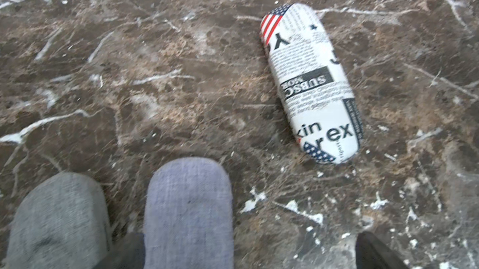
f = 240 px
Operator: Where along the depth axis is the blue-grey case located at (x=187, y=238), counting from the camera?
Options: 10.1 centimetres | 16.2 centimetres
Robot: 16.2 centimetres
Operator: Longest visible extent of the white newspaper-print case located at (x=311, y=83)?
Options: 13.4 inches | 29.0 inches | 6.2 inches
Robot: 6.2 inches
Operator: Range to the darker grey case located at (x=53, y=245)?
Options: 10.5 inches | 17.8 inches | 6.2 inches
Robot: 6.2 inches
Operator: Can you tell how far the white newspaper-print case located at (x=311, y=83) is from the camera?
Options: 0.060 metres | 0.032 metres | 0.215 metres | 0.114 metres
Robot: 0.215 metres
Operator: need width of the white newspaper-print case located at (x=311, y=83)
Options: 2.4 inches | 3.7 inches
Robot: 2.4 inches
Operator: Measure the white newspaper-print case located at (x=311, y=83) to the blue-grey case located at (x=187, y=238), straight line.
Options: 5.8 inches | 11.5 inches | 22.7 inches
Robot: 5.8 inches
